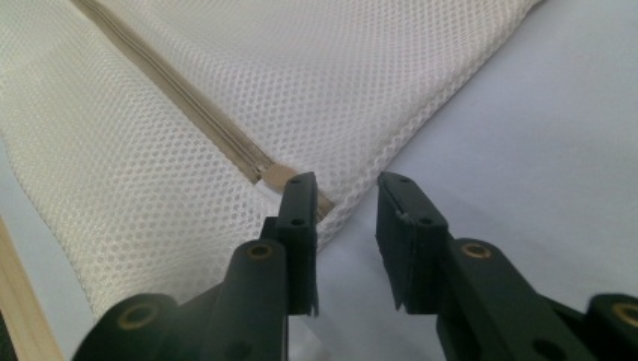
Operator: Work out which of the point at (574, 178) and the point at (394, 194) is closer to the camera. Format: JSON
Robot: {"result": "point at (394, 194)"}
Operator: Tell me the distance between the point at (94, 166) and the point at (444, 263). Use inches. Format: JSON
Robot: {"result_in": 6.1}
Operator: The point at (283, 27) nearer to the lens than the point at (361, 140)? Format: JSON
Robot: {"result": false}
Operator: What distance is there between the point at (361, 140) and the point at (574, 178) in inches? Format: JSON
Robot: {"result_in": 3.3}
